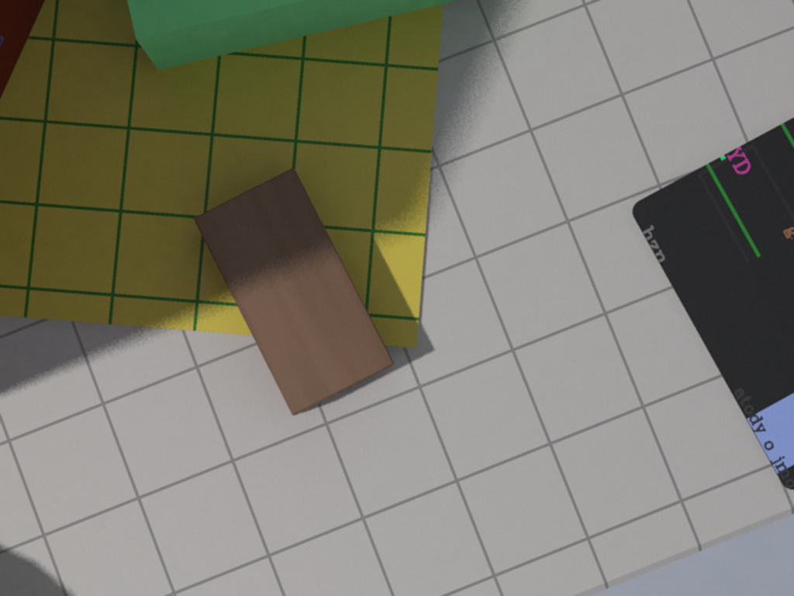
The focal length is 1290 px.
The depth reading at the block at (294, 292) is 32.7 cm.
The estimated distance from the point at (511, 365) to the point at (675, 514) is 5.8 cm.
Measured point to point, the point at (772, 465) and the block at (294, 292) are 13.3 cm apart.
